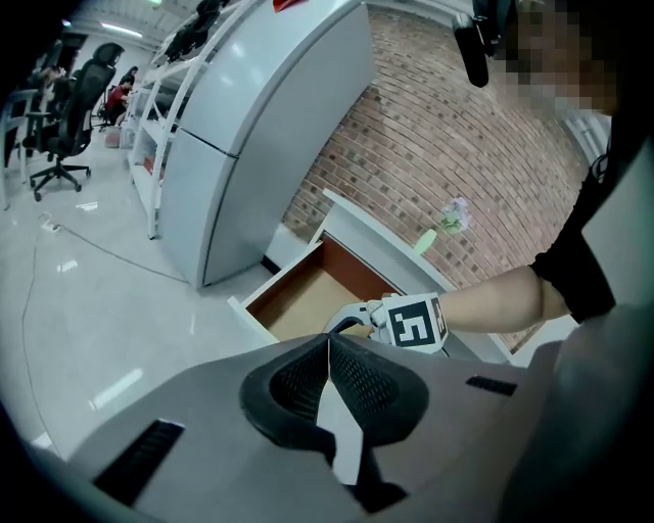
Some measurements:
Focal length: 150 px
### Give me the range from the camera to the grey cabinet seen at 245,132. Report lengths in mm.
It's roughly 380 mm from the lens.

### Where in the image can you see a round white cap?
There isn't a round white cap in this view.

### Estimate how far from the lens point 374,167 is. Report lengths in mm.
Approximately 816 mm.

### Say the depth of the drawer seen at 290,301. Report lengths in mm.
Estimated at 419 mm.

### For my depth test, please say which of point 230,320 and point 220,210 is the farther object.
Point 230,320 is further.

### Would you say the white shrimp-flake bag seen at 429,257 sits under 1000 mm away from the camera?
The camera can't see the white shrimp-flake bag from here.

